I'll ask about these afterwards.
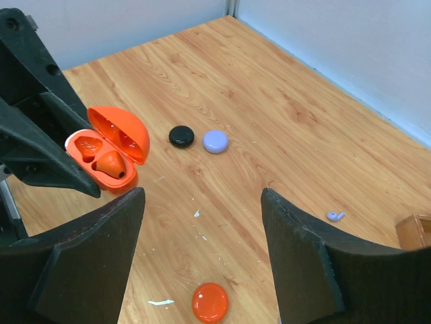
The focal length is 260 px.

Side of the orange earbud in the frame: left.
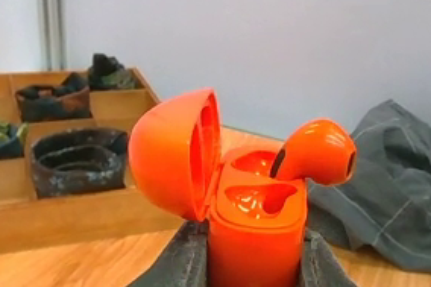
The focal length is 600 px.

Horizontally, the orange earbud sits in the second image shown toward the right.
